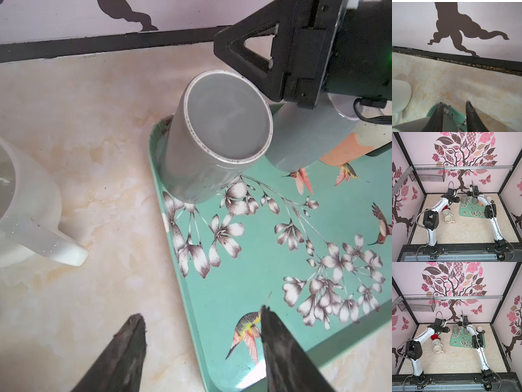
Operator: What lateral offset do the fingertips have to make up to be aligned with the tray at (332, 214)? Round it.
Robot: Roughly 19 cm right.
